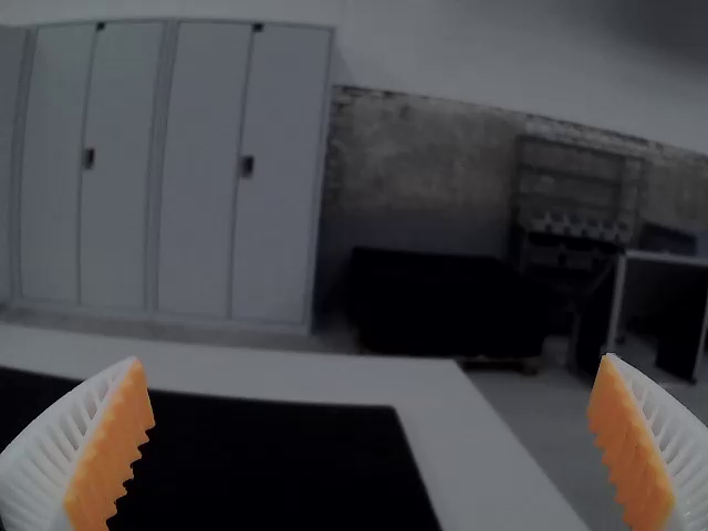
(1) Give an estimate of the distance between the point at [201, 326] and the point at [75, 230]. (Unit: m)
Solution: 0.97 metres
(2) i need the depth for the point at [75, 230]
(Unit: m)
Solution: 3.25 metres
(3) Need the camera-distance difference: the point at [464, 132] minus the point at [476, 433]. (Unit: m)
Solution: 2.91 metres
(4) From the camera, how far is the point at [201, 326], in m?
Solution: 3.46 metres
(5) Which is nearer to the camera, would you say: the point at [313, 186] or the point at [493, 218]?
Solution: The point at [313, 186]
